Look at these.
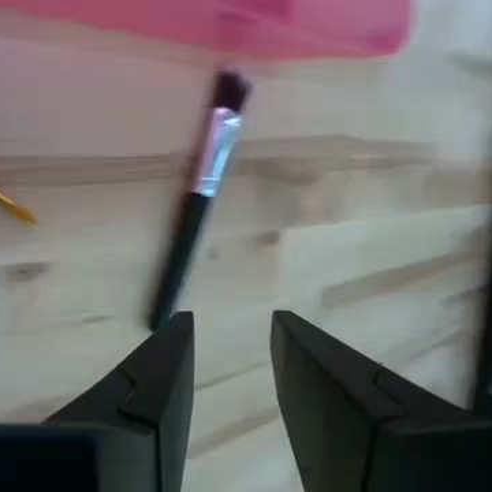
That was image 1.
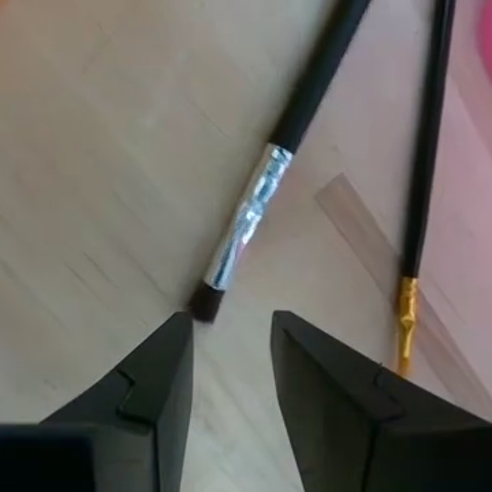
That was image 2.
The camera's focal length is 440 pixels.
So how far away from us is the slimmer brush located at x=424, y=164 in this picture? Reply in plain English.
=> The estimated depth of the slimmer brush located at x=424, y=164 from the camera is 13.3 cm.
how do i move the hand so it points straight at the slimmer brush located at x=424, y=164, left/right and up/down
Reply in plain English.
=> Relative to where the gripper currently aims, the slimmer brush located at x=424, y=164 lies 5.9 cm right and 3.4 cm up.
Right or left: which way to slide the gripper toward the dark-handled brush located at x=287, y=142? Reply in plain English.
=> The lateral correction needed for the dark-handled brush located at x=287, y=142 is to the right.
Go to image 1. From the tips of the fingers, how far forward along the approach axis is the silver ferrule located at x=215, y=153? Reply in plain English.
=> Counting only the direction the gripper points, the silver ferrule located at x=215, y=153 is ahead of the jaw tips by 13.4 cm.
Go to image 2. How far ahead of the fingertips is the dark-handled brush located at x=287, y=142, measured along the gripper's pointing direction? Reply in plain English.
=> The remaining forward travel before the fingers are even with the dark-handled brush located at x=287, y=142 is 2.4 cm.
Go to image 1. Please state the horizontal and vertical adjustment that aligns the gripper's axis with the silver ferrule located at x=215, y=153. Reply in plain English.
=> To face the silver ferrule located at x=215, y=153 head-on, the hand should translate 0.0 cm left and 2.4 cm up.
